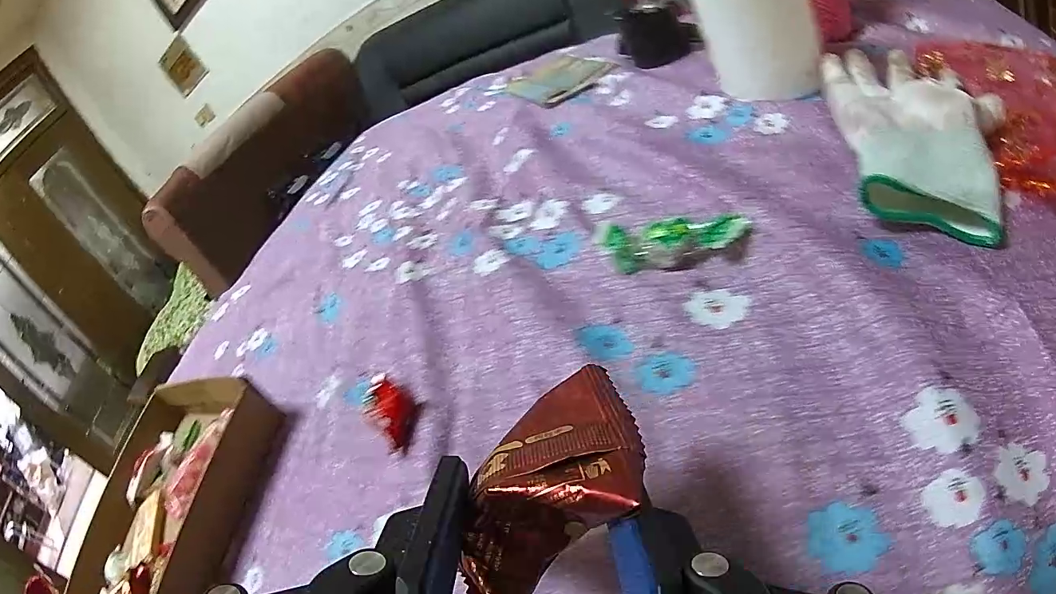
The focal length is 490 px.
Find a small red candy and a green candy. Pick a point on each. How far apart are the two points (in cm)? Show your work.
Small red candy: pixel (390, 409), depth ≈ 22.2 cm
Green candy: pixel (672, 243), depth ≈ 21.1 cm
Gap across the image ≈ 14.9 cm
Depth gap = 22.2 - 21.1 = 1.1 cm
Distance = √(gap across the image² + depth gap²) = √(14.9² + 1.1²) = 14.9 cm
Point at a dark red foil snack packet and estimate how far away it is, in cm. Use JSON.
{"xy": [564, 471], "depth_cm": 10.3}
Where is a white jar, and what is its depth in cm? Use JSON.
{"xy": [752, 20], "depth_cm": 22.6}
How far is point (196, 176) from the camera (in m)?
1.12
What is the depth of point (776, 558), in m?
0.12
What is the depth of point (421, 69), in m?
1.38
